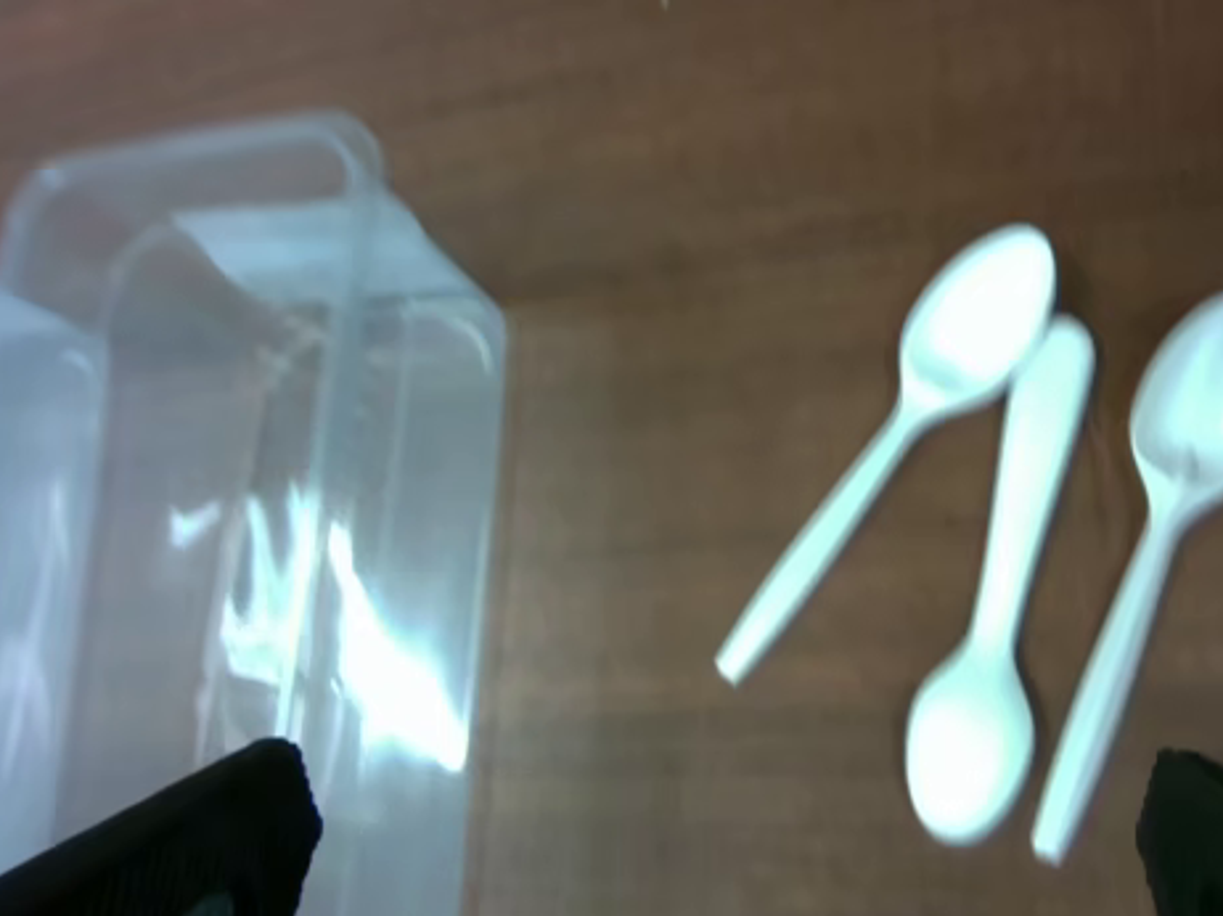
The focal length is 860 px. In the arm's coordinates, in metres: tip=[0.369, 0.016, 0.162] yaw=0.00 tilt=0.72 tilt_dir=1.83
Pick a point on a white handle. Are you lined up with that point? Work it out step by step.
White handle: pixel (824, 533)
Going straight down, the gripper lands at: (853, 735)
Error right in the picture ≈ -0.008 m
Error up in the picture ≈ 0.062 m
Picture right, in the arm's axes = (cos(yaw), sin(yaw)) = (cos(0.00), sin(0.00)) = (1.000, 0.000)
Picture up, in the arm's axes = (-sin(yaw), cos(yaw)) = (0.000, 1.000)
Move = error right × picture right + error up × picture up = -0.008 × (1.000, 0.000) + 0.062 × (0.000, 1.000) = (-0.008, 0.062) m
New position = tip + move = (0.369, 0.016) + (-0.008, 0.062) = (0.361, 0.078) m
Distance to move = √((-0.008)² + 0.062²) = 0.063 m
Lined up (within 0.02 m)? 0.063 ≥ 0.02, so no
